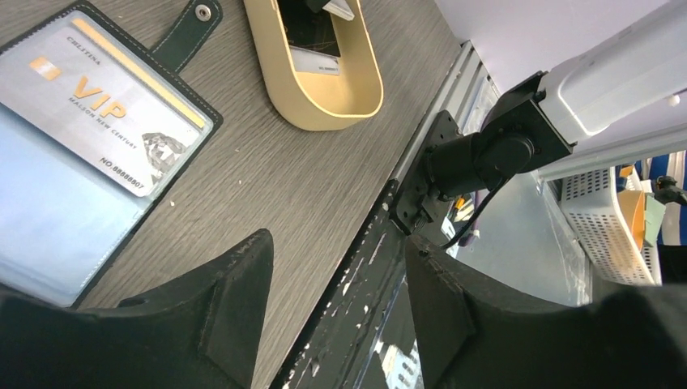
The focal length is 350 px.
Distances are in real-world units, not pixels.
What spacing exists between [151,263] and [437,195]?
0.29 metres

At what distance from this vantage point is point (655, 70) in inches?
9.55

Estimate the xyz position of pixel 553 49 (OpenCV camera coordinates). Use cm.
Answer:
(33.6, -23.6, 55.3)

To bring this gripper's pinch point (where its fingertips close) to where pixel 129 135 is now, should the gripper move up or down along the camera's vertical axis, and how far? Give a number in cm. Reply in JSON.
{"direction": "up", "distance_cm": 5.2}

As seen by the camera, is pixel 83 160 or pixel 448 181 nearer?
pixel 83 160

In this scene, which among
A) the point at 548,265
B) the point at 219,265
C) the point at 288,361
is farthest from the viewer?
the point at 548,265

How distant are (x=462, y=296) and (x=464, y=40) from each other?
61.8 centimetres

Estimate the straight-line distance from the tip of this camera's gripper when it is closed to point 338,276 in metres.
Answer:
0.15

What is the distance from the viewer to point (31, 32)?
18.1 cm

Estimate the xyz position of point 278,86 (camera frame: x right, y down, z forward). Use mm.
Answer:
(-50, -85, 269)

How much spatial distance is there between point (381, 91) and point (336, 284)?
18.2 cm

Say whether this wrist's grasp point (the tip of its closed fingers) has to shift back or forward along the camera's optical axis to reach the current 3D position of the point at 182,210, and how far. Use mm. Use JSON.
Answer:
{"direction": "forward", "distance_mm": 70}

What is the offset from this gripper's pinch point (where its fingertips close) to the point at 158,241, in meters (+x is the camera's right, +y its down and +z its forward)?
(-0.107, 0.008, 0.057)

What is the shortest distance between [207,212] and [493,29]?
22.00 inches

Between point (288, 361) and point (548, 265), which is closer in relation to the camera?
point (288, 361)

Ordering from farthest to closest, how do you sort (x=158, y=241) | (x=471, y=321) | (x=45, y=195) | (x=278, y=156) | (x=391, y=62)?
(x=391, y=62) > (x=278, y=156) > (x=158, y=241) > (x=45, y=195) > (x=471, y=321)

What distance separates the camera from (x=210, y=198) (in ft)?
0.76

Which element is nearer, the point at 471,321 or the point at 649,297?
the point at 649,297

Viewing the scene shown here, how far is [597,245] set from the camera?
0.73 m

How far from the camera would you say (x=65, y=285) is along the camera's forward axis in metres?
0.17

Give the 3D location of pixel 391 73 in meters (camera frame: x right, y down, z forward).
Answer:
(0.057, -0.146, 0.413)

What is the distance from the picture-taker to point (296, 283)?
0.865 ft

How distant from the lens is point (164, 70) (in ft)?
0.74

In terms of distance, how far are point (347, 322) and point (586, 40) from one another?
553 millimetres

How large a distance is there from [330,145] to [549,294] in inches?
19.89

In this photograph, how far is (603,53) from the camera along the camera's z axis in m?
0.26

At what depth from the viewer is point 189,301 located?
75mm
